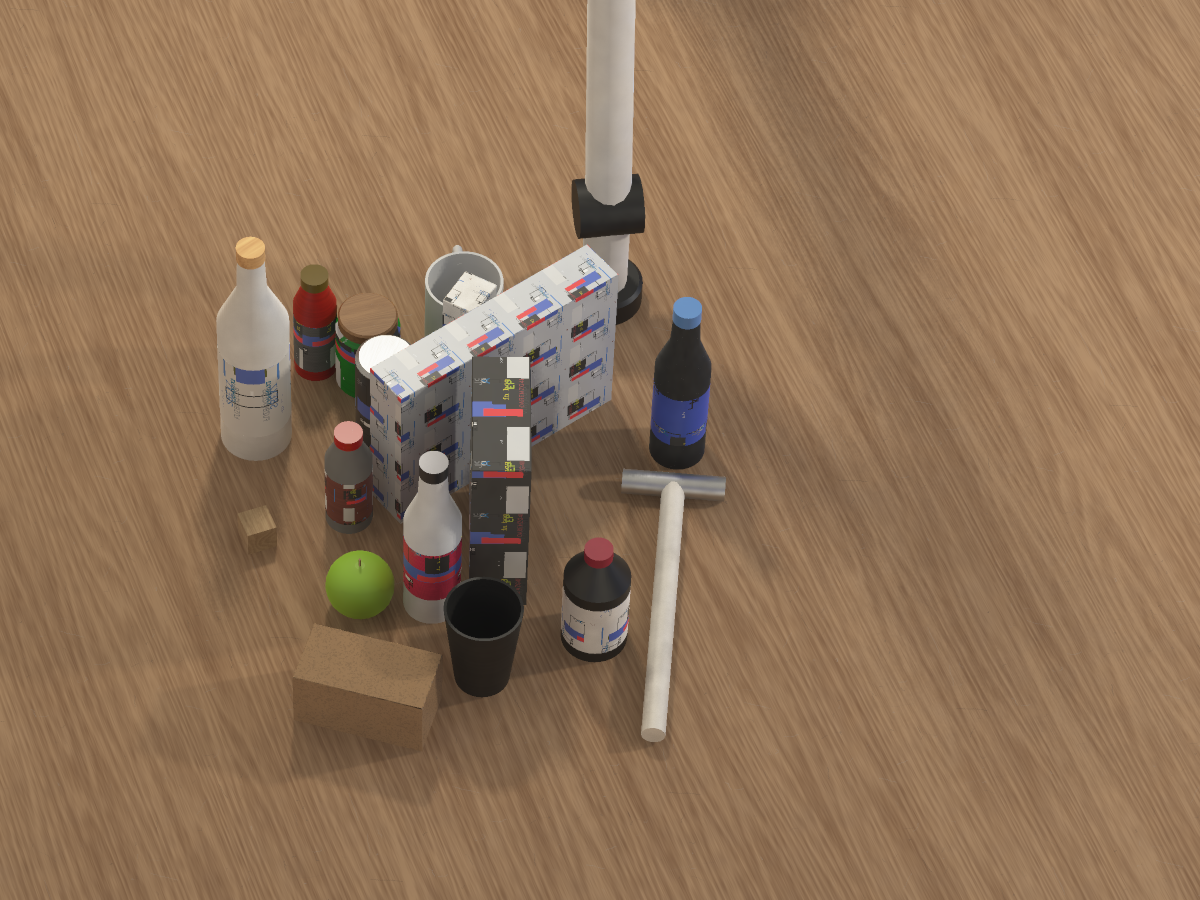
How far from the bottle at pixel (x=431, y=542) is the spot at (x=561, y=700)?
0.22 m
What's the depth to the spot at (x=415, y=458)?
4.91 m
Please compute the straight-line distance between the spot at (x=149, y=850) and the spot at (x=415, y=458).
0.51 m
how far away is the bottle at pixel (x=431, y=542) from the camera in this shot
4.79 m
